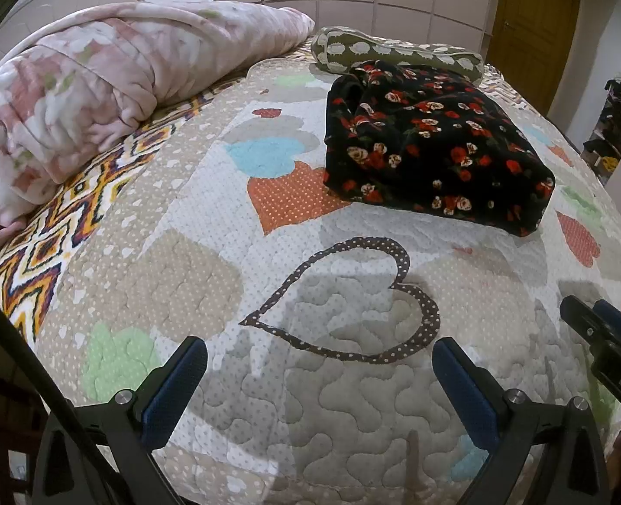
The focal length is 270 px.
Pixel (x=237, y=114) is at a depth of 14 in.
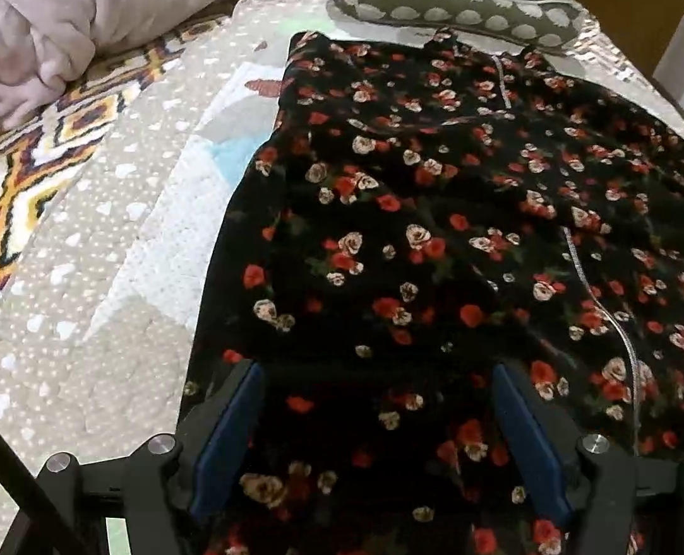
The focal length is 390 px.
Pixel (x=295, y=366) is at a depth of 6 in.
